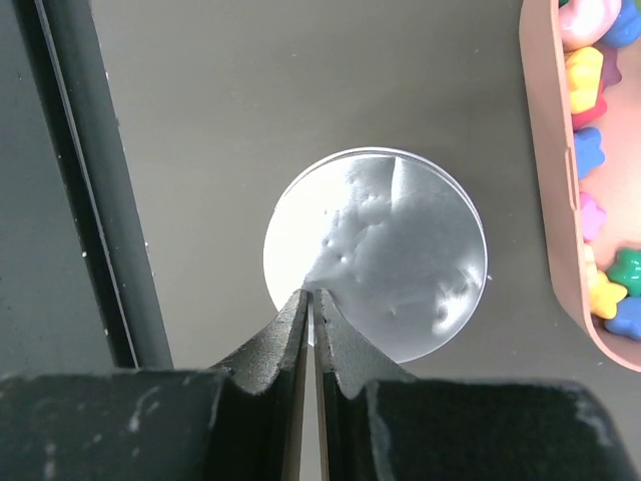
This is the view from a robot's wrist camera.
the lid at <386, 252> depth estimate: 140 millimetres.
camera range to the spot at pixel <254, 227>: 219 millimetres.
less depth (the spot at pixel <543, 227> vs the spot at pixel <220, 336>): The spot at pixel <543, 227>.
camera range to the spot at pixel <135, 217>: 235 millimetres.
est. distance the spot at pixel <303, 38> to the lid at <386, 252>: 116 millimetres.
